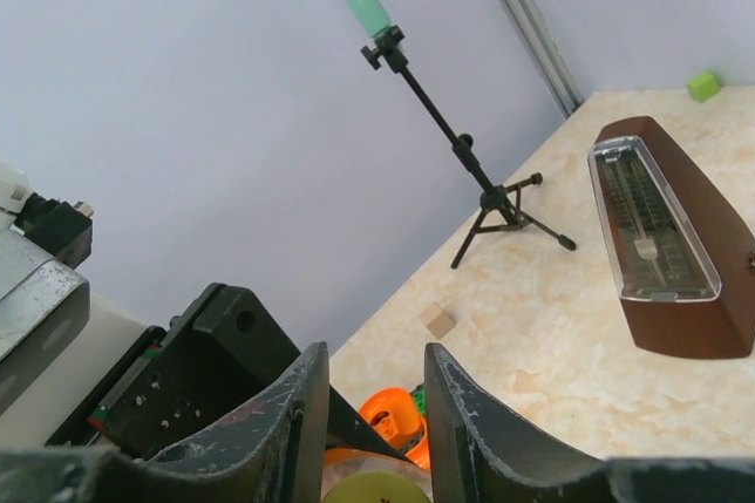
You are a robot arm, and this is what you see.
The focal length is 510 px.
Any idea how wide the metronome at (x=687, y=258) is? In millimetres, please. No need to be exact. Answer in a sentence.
The physical width of the metronome at (x=687, y=258) comes out to 106mm.
